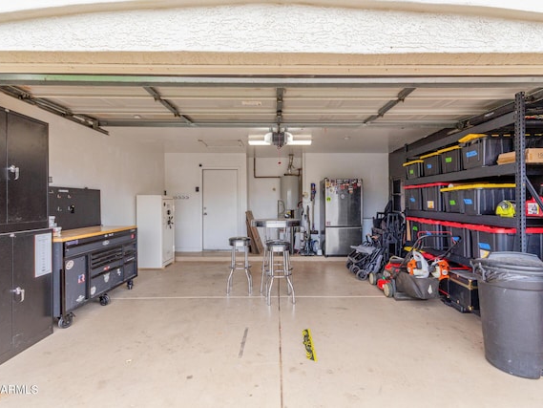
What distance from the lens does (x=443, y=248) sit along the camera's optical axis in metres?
3.89

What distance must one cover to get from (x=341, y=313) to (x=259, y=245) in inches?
162

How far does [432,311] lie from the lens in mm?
3404

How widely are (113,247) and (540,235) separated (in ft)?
15.6

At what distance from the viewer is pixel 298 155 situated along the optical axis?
299 inches

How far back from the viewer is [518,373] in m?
2.09

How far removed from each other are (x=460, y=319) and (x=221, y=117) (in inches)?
145

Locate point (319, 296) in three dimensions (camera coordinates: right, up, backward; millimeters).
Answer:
(659, -1273, -3936)

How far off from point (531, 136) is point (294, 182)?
529cm

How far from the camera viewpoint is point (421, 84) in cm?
222

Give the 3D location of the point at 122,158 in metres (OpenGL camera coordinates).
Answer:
(-2.73, 0.84, -5.30)

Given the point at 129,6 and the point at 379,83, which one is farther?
the point at 379,83

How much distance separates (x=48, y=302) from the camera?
9.22 ft

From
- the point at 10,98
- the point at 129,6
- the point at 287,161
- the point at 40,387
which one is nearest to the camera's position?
the point at 129,6

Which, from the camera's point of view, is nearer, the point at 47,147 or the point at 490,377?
the point at 490,377

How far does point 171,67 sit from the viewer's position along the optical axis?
5.85 ft

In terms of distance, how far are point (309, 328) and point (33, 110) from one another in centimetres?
391

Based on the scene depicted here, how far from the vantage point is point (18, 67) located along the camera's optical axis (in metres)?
1.84

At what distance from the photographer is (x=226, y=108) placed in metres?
3.37

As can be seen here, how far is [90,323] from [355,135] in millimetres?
4801

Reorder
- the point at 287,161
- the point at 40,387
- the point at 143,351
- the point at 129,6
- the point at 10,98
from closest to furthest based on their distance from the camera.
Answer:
1. the point at 129,6
2. the point at 40,387
3. the point at 143,351
4. the point at 10,98
5. the point at 287,161

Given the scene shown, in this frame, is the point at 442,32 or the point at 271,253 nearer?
the point at 442,32

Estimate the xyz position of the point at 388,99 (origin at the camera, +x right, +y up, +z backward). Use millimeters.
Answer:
(1253, 1109, -3037)
